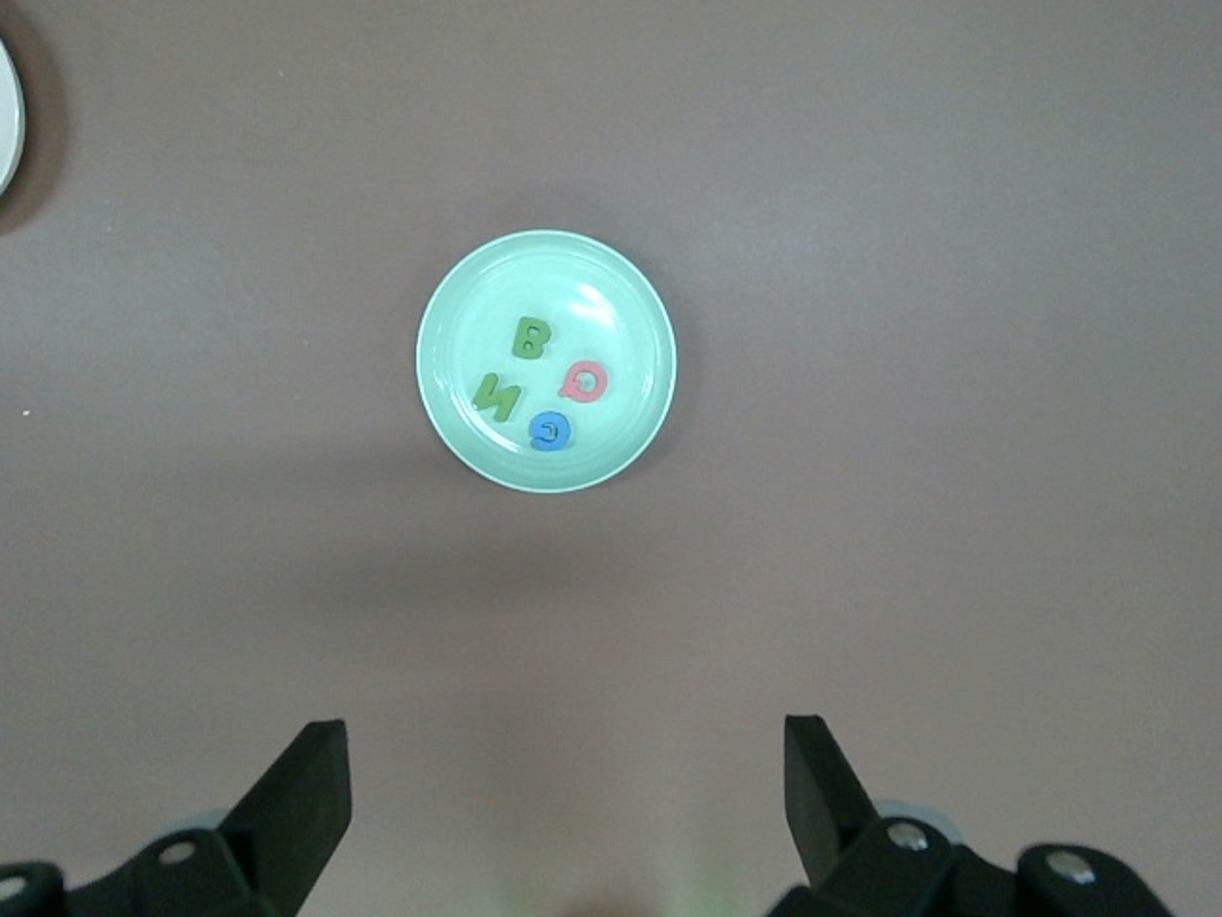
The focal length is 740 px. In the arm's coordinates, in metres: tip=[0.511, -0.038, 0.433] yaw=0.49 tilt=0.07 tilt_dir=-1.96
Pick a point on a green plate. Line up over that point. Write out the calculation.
Green plate: at (545, 348)
Going straight down, the gripper lands at: (625, 452)
Gap right in the image: about -0.063 m
Gap up in the image: about 0.080 m
Image right, in the arm's axes = (cos(yaw), sin(yaw)) = (cos(0.49), sin(0.49)) = (0.882, 0.471)
Image up, in the arm's axes = (-sin(yaw), cos(yaw)) = (-0.471, 0.882)
Move = gap right * image right + gap up * image up = -0.063 * (0.882, 0.471) + 0.080 * (-0.471, 0.882) = (-0.093, 0.041) m
New position = tip + move = (0.511, -0.038) + (-0.093, 0.041) = (0.418, 0.003) m
Distance to move = sqrt((-0.093)^2 + 0.041^2) = 0.102 m
Lined up already (within 0.02 m)? 0.102 >= 0.02, so no
